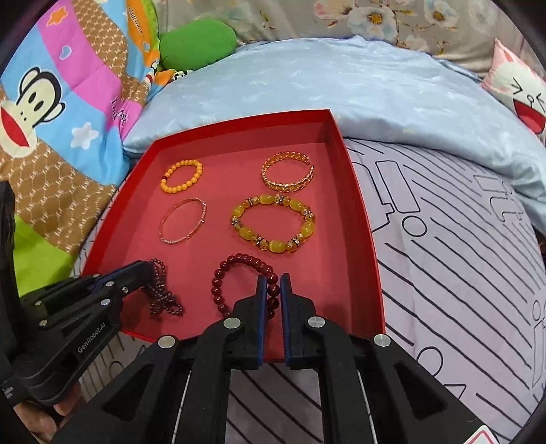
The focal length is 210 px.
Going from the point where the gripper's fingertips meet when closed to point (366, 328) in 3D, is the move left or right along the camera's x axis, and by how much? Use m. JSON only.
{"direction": "right", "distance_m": 0.055}

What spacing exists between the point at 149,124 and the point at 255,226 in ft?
1.075

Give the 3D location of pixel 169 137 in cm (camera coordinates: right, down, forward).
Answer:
(-14.3, -12.6, 24.3)

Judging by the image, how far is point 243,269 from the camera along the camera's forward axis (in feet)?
0.550

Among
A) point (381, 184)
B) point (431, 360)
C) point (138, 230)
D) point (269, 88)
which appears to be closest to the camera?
point (431, 360)

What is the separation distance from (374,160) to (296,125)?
10.0cm

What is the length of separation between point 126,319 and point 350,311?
0.199m

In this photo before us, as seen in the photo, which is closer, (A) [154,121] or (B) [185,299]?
(B) [185,299]

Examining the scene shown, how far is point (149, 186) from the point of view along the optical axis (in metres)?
0.241

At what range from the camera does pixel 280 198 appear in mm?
197

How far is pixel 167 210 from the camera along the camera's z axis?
225mm

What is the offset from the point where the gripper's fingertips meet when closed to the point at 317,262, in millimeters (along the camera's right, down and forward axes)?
(32, -12, 32)

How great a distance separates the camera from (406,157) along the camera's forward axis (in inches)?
8.27

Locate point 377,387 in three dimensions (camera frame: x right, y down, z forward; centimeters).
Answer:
(3.4, 5.2, 4.9)

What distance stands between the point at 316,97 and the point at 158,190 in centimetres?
26.0

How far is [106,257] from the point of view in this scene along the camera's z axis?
0.170m

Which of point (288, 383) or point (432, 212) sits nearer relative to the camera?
point (288, 383)

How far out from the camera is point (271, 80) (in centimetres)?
33.7

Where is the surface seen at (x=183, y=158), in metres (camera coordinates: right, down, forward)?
(-0.130, -0.101, 0.271)

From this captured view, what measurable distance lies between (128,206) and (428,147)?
387 millimetres

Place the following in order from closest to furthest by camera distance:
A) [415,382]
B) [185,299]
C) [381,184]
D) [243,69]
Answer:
1. [415,382]
2. [185,299]
3. [381,184]
4. [243,69]

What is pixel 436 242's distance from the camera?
14.8cm

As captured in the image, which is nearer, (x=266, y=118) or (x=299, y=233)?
(x=299, y=233)

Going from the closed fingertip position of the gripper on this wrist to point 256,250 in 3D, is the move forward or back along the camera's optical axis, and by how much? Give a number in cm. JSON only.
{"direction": "forward", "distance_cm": 4.7}

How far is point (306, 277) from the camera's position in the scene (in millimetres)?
155

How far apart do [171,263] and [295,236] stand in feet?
0.386

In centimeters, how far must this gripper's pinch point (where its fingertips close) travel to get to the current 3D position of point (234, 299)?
4.3
